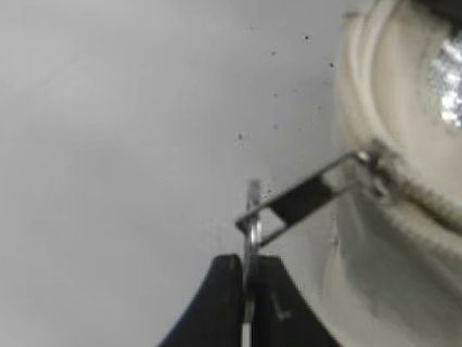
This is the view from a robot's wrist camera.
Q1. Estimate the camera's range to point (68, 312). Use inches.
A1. 7.0 inches

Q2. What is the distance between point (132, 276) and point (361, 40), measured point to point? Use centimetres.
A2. 12.0 centimetres

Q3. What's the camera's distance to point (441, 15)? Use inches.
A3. 3.9 inches

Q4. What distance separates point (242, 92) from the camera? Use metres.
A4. 0.211 metres

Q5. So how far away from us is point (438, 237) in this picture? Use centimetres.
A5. 8.4 centimetres

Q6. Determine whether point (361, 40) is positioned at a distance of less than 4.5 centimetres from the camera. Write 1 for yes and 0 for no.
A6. 0

